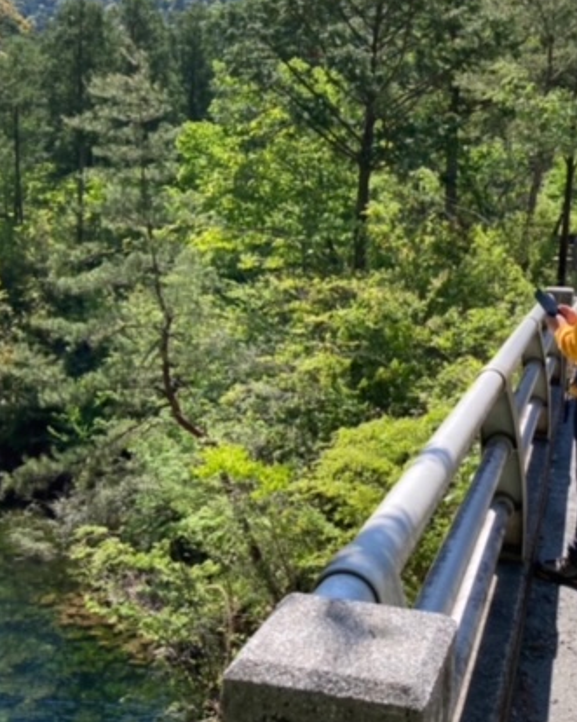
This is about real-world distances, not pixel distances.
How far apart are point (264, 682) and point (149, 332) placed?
19609mm

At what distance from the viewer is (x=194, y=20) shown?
156 ft

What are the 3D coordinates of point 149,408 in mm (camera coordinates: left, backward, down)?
(3103, -21199, 1072)

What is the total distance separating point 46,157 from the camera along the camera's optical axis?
4569cm

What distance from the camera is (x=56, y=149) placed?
45.0m

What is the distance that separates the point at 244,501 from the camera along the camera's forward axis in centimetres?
1016

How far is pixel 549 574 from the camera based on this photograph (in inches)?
168

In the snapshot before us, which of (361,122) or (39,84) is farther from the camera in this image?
(39,84)

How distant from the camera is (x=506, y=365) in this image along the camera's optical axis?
12.5ft

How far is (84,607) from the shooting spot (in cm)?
2006

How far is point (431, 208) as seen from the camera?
18.2 m

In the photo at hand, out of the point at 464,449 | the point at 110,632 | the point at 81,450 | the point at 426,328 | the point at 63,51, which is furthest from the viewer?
the point at 63,51

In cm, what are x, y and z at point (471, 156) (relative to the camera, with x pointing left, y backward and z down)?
(-417, -2173, -465)

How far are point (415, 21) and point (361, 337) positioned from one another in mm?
11417

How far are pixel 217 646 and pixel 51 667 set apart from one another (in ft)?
26.8

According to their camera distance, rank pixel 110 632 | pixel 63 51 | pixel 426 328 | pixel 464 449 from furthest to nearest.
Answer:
pixel 63 51
pixel 110 632
pixel 426 328
pixel 464 449

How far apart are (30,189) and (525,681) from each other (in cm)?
4471

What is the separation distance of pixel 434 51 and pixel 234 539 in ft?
45.3

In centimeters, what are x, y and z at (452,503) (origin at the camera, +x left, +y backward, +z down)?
(-99, -567, 85)

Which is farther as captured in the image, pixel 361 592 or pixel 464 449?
pixel 464 449

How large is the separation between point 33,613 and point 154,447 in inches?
184

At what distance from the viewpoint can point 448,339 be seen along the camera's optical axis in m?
10.3

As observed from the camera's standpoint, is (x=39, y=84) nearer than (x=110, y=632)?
No
